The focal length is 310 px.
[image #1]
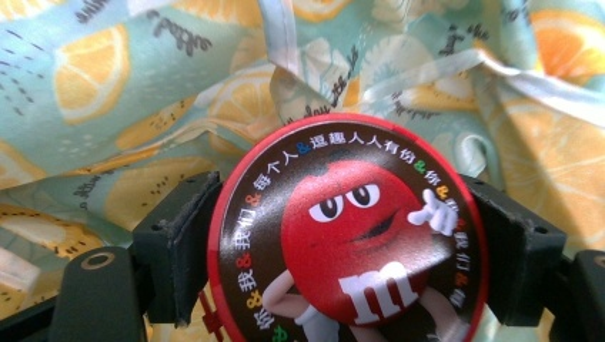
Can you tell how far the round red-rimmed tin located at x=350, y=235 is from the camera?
2.3 inches.

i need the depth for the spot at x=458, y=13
4.3 inches.

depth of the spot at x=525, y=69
3.7 inches.

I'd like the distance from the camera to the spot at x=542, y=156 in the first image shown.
3.8 inches.

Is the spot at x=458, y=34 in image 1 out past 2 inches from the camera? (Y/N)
Y.

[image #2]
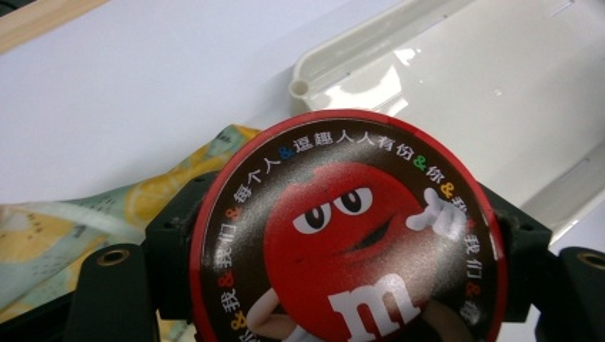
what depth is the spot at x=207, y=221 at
2.7 inches.

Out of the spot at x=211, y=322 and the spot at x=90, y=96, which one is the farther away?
The spot at x=90, y=96.

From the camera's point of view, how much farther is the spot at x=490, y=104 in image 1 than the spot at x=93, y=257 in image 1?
1.9 inches.

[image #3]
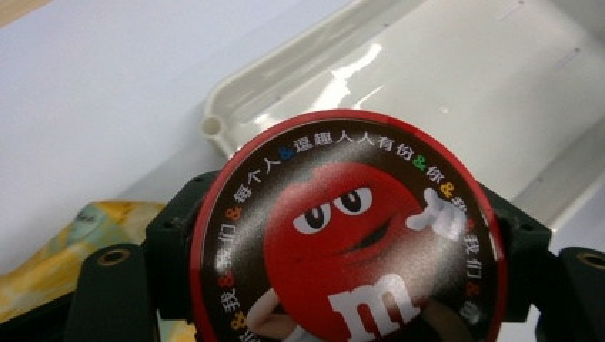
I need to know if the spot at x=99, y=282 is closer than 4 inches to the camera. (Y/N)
Y.

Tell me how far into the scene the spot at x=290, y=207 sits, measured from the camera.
2.7 inches.

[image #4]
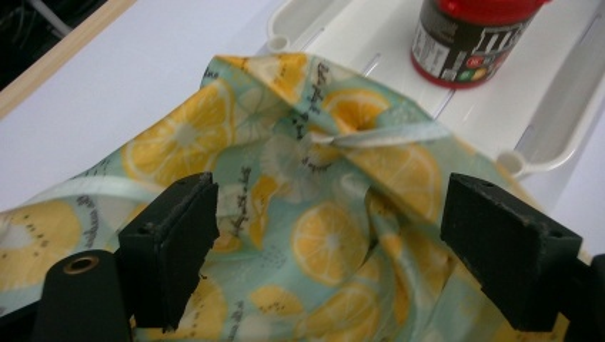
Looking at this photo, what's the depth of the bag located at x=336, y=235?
7.5 inches.

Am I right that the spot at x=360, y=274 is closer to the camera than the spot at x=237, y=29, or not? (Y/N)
Y.

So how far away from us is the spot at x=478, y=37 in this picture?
7.1 inches.

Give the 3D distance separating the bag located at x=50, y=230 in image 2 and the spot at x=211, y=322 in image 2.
5.9 inches.

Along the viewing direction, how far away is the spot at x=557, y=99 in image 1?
3.7 inches.

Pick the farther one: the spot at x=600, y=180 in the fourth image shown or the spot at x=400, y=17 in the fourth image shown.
The spot at x=400, y=17 in the fourth image shown.

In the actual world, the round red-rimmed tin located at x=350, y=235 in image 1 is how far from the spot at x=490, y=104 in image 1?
3.4 inches.

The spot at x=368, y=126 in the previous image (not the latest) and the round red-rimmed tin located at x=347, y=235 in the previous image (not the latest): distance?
1.0 inches.

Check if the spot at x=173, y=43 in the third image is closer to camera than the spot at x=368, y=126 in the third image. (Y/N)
N.

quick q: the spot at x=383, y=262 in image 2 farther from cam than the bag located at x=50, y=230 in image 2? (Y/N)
N.

